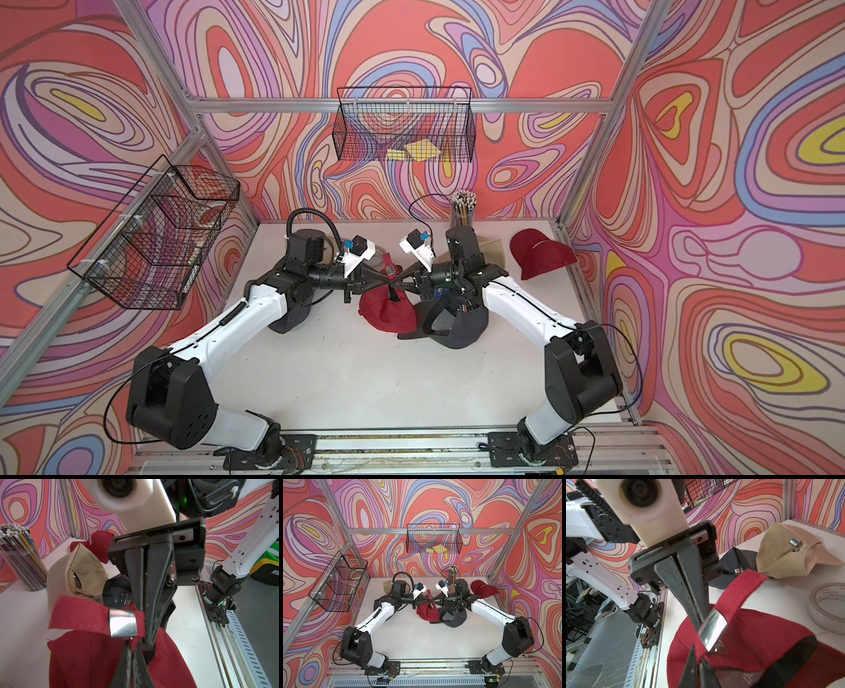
depth at the point at <249, 580>:
660 millimeters
depth at the beige cap at <81, 573>:
418 millimeters
depth at the point at <211, 620>:
436 millimeters
depth at the point at <63, 512>:
613 millimeters
